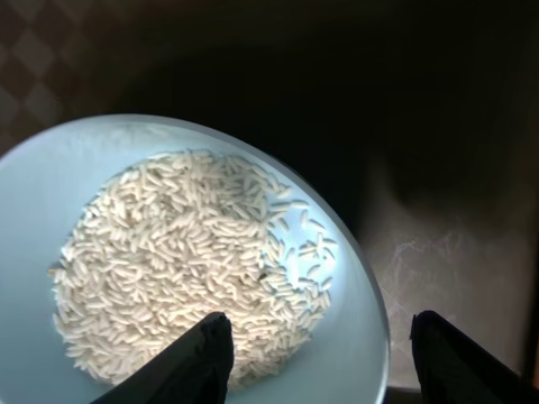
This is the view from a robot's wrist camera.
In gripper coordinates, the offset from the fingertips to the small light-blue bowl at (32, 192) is 0.08 m to the left, 0.03 m up and 0.02 m forward.
